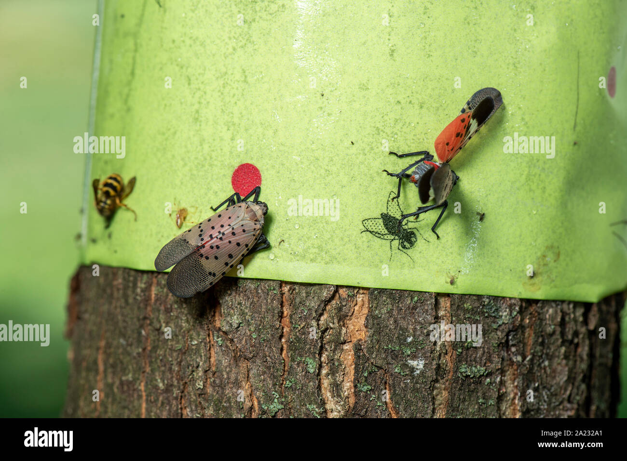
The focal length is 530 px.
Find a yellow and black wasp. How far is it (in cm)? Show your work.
Location: (112, 195)
Opposite edges: (106, 225), (119, 175)
Size in pixels = √((119 − 106)² + (225 − 175)²) = 52 px
Actual size ≈ 1.1 cm
Depth = focal length × actual size ÷ size in pixels = 530 × 1.1 ÷ 52 = 11.2 cm
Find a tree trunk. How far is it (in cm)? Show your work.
Location: (332, 352)
Opposite edges: (72, 345), (618, 360)
Size in pixels = √((618 − 72)² + (360 − 345)²) = 546 px
Actual size ≈ 9.8 cm
Depth = focal length × actual size ÷ size in pixels = 530 × 9.8 ÷ 546 = 9.5 cm
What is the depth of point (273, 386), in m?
0.09
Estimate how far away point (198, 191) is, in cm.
9.5
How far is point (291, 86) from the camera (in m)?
0.09
